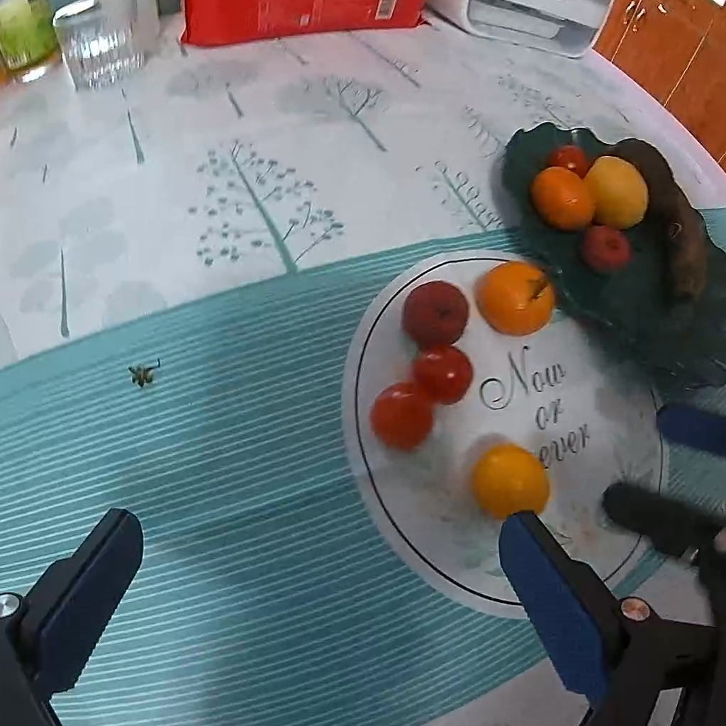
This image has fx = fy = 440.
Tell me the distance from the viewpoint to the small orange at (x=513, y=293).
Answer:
The depth is 195 mm.
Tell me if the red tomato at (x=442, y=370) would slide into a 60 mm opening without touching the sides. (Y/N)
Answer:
Y
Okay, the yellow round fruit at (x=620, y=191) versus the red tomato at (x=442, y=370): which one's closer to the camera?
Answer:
The red tomato is nearer.
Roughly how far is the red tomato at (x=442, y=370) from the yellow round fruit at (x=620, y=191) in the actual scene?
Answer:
approx 200 mm
